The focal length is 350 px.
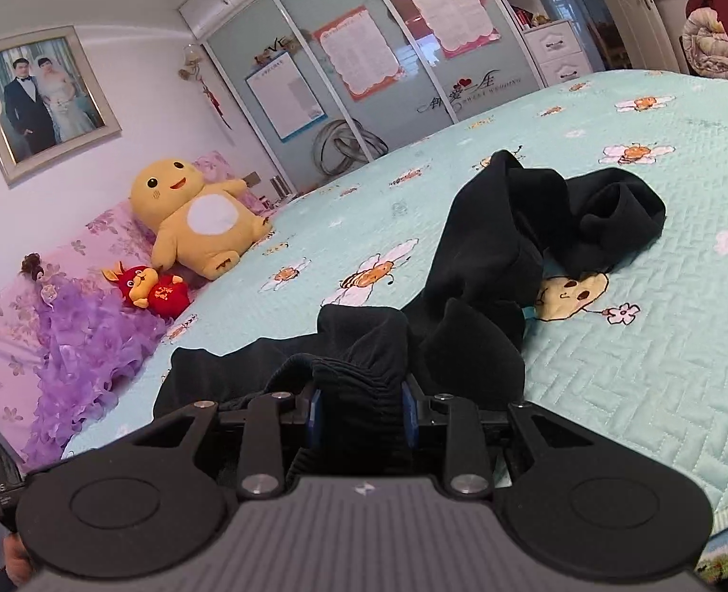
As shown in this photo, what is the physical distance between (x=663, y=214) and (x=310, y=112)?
245.6 cm

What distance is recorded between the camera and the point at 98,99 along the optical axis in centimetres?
122.7

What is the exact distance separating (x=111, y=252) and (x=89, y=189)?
1.319 feet

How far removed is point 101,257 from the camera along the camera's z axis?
3.450 ft

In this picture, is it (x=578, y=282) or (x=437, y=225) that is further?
(x=437, y=225)

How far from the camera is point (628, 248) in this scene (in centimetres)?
26.9

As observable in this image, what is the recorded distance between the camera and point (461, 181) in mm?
719

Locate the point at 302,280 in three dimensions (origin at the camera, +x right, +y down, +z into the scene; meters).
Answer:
(-0.127, -0.032, 0.720)

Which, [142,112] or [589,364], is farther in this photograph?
[142,112]

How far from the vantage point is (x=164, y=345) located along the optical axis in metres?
0.876

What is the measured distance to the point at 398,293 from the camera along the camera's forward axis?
18.50 inches

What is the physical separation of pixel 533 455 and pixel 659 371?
208mm

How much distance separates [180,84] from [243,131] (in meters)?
0.631

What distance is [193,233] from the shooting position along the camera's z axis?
1211 mm

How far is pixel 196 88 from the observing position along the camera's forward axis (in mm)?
1938

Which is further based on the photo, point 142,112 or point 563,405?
point 142,112

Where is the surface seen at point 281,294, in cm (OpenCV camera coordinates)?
(-16.9, -0.3, 70.9)

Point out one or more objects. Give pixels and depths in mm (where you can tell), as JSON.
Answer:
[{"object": "pale green bed", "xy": [651, 366], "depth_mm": 186}, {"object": "black garment", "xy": [490, 251]}]
